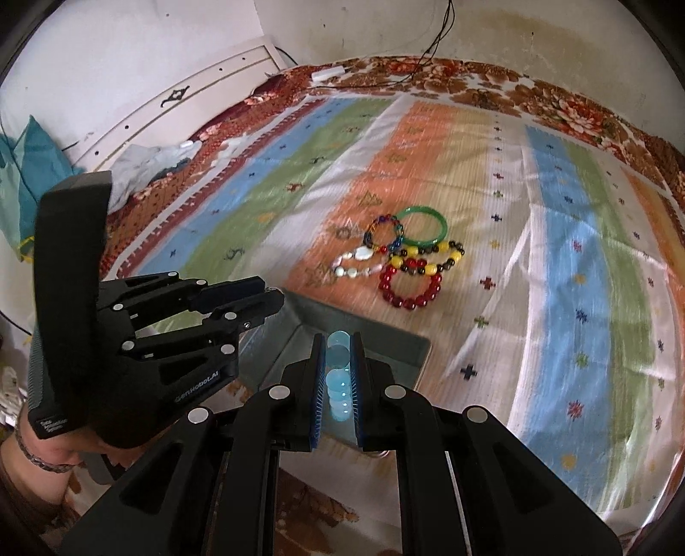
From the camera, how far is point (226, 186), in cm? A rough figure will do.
That's 49cm.
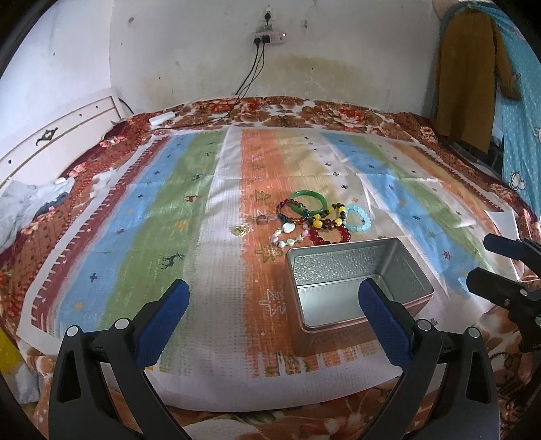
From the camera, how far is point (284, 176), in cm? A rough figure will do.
That's 48cm.
